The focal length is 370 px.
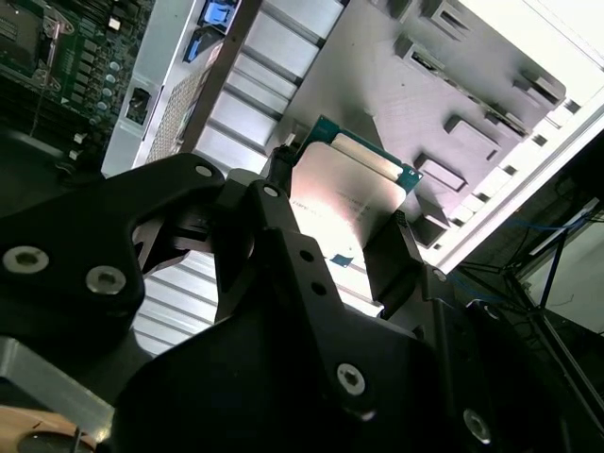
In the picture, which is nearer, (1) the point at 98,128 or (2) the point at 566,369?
(1) the point at 98,128

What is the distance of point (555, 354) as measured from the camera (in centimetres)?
112.3

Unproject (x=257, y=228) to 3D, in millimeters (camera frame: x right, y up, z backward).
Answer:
(-12, -1, -100)

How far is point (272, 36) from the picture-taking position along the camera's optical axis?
33.2 cm

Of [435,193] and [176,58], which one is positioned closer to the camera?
[176,58]

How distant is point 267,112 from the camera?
0.37m

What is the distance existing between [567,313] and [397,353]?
5.953ft

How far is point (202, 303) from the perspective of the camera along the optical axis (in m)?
0.52

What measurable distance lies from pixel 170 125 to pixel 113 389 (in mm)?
241

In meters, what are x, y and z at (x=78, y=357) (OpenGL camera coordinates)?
(-0.038, -0.023, -0.063)

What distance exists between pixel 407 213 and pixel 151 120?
303 mm

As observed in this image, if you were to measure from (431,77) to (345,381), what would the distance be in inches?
13.40

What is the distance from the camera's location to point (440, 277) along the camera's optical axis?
12.3cm

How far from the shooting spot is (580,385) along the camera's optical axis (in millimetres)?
1046

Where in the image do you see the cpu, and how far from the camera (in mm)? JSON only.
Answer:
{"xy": [346, 193], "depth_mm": 154}

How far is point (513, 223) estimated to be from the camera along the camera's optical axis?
4.615 feet

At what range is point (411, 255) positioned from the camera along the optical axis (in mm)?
132
